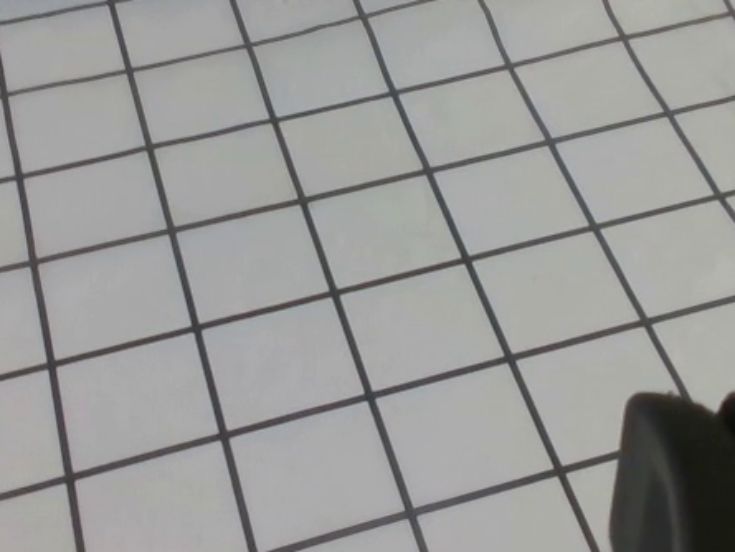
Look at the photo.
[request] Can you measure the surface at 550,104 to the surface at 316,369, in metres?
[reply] 0.136 metres
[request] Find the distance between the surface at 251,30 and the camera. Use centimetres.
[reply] 38.1 centimetres
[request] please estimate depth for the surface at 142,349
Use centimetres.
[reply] 31.3 centimetres
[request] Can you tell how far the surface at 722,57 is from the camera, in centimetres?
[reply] 38.3 centimetres
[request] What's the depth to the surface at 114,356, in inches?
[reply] 12.3 inches
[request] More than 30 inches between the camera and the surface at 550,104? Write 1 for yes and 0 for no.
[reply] 0
